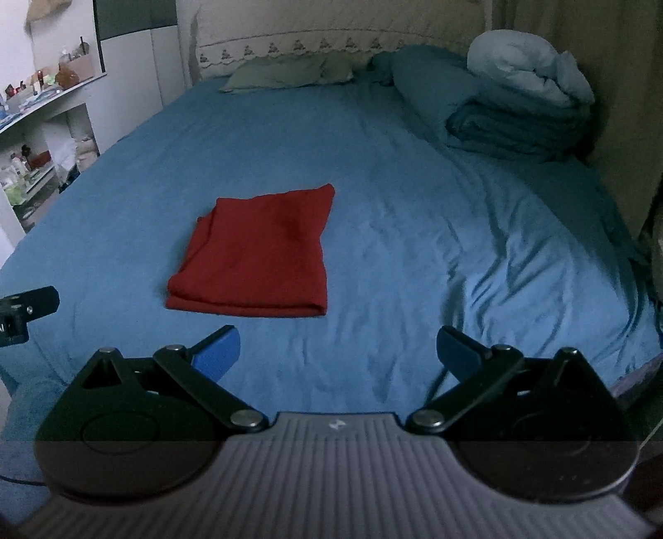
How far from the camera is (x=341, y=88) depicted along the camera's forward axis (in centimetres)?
126.6

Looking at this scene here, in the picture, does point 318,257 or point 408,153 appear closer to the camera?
point 318,257

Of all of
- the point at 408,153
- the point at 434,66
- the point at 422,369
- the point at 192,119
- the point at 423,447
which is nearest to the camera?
the point at 423,447

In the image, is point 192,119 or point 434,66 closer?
point 434,66

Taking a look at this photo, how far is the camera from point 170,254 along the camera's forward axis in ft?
1.598

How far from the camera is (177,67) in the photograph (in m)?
1.605

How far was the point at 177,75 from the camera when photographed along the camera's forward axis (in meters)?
1.625

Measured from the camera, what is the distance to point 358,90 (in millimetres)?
1229

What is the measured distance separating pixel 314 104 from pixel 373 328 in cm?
98.8

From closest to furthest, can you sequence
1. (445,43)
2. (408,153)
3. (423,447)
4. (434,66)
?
1. (423,447)
2. (408,153)
3. (434,66)
4. (445,43)

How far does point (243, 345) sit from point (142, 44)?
1.814m

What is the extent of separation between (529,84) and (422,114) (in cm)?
36.1

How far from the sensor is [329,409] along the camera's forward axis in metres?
0.316

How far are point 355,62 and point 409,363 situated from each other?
178.9 centimetres

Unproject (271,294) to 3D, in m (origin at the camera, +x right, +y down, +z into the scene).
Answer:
(-0.088, 0.041, 0.412)

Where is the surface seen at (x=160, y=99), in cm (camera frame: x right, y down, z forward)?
(-108.1, -101.2, 147.5)

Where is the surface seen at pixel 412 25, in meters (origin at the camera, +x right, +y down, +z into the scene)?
(0.454, -1.415, 1.389)

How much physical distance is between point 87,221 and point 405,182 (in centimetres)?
75.9

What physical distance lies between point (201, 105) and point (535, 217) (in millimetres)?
1360

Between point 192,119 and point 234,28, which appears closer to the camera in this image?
point 192,119

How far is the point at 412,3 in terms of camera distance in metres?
1.308

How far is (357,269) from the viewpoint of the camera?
0.459 metres

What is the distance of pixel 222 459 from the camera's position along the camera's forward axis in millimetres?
45
